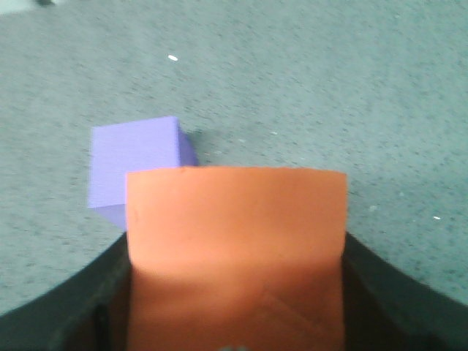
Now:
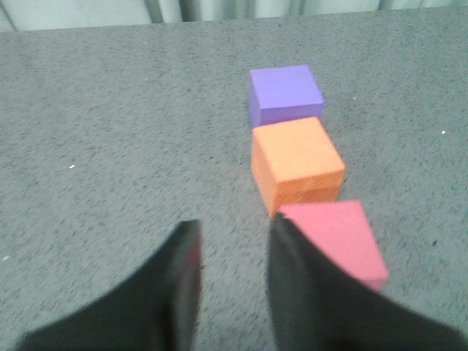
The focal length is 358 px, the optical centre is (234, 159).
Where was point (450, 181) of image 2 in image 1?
hidden
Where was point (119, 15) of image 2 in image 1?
out of view
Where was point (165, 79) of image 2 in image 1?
[35, 107]
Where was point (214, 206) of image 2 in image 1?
hidden
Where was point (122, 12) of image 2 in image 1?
out of view
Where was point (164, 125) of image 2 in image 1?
[18, 187]
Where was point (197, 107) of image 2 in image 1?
[63, 155]
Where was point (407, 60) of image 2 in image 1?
[366, 58]
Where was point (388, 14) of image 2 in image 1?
out of view
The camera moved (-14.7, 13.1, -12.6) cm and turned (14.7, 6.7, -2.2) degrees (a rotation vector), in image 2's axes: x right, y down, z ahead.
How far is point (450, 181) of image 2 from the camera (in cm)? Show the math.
Same point in image 1: hidden, so can't triangulate
Estimated depth ≈ 34.6 cm
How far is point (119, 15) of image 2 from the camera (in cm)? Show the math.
Same point in image 1: out of view, so can't triangulate
Estimated depth ≈ 53.5 cm
